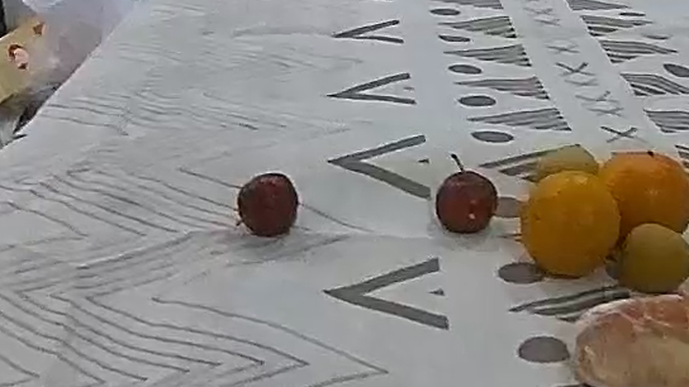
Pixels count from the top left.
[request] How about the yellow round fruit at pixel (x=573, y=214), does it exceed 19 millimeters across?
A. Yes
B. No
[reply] A
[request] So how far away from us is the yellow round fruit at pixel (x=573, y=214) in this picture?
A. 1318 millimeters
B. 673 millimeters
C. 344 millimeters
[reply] C
